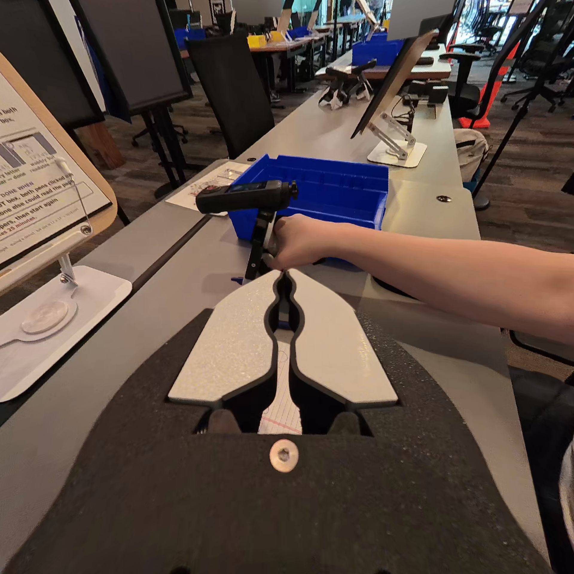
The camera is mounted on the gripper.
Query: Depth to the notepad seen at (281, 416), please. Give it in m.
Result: about 0.288 m
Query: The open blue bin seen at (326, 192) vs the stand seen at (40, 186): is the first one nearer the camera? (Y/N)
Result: N
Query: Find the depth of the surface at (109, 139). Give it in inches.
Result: about 95.9 in
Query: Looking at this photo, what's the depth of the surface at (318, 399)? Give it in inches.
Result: about 2.7 in
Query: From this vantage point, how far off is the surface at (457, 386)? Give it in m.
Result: about 0.305 m
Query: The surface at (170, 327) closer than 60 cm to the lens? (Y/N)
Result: Y
